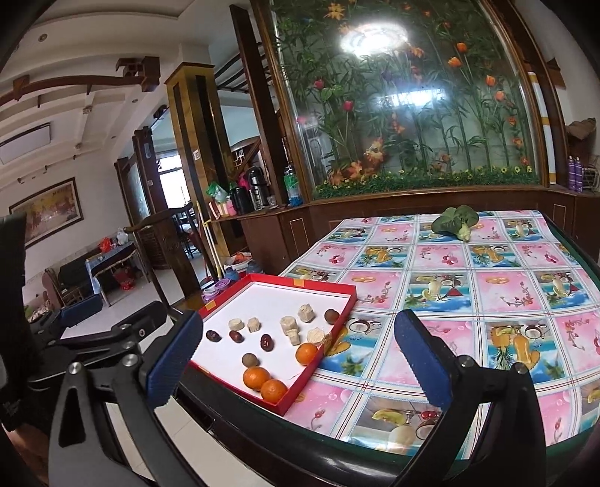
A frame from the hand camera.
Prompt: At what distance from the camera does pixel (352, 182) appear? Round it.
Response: 5 ft, roughly.

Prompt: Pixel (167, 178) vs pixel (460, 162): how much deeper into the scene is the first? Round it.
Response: 11 ft.

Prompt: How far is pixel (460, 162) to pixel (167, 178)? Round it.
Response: It comes to 17 ft.

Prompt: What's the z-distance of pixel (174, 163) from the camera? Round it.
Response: About 15 ft.

